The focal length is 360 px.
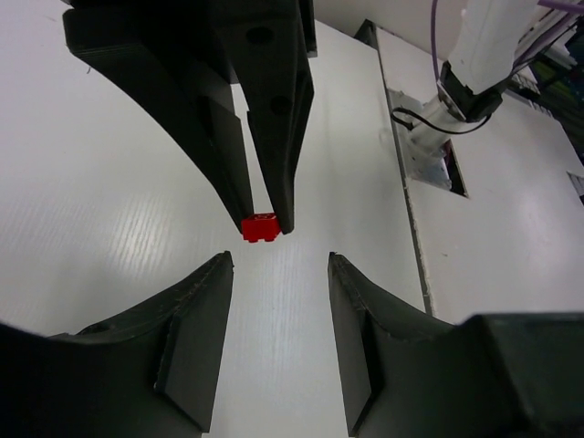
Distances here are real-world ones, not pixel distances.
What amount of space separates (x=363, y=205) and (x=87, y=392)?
434 millimetres

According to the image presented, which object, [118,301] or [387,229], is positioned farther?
[387,229]

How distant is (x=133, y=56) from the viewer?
0.102m

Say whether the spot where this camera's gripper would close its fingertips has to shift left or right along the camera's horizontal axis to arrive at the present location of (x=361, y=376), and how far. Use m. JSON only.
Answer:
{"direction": "right", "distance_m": 0.022}

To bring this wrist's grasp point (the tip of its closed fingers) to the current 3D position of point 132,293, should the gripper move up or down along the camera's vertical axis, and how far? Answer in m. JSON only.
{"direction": "down", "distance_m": 0.043}

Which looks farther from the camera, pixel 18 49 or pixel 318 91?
pixel 318 91

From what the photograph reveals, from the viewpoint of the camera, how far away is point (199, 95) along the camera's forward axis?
135 millimetres

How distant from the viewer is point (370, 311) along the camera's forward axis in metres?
0.086

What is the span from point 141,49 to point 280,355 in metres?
0.281

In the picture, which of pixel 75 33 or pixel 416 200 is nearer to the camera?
pixel 75 33

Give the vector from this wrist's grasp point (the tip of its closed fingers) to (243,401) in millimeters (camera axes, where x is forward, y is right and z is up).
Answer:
(140, -36, -130)

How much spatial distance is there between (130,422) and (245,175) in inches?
5.37

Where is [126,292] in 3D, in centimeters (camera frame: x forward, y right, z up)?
(29.2, -13.9, -6.0)

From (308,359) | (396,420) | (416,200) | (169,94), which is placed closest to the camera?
(396,420)

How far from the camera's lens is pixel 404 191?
1.727 feet

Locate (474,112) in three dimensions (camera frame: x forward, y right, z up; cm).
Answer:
(49.5, 25.0, 14.9)

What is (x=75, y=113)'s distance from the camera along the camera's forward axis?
35.3 centimetres

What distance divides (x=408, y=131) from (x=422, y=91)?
16.0cm

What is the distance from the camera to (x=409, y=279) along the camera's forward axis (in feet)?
1.445

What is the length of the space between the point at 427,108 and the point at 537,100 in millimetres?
659

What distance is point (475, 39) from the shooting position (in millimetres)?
408

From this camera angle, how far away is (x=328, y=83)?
574 mm

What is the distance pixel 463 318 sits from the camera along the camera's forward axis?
44.0 cm

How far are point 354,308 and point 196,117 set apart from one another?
89 mm

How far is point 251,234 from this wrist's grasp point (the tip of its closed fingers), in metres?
0.028

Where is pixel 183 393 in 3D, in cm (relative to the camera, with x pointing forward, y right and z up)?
(8.7, -2.7, -4.3)

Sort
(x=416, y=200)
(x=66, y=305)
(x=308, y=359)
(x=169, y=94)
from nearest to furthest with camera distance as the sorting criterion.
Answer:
(x=169, y=94) → (x=66, y=305) → (x=308, y=359) → (x=416, y=200)
